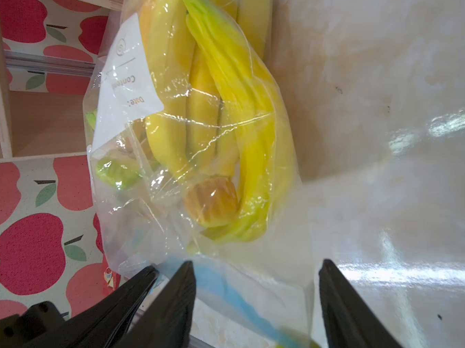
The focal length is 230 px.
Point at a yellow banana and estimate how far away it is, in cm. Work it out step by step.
Position in the image: (169, 47)
Edge pixels: (147, 60), (191, 64)
Span in pixels = sqrt((191 - 147)^2 + (64 - 60)^2) = 44 px
Actual span ≈ 2.7 cm
Depth = focal length * actual span / span in pixels = 230 * 2.7 / 44 = 14.1 cm
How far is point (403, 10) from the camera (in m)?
0.14
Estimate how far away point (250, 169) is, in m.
0.13
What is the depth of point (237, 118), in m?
0.14
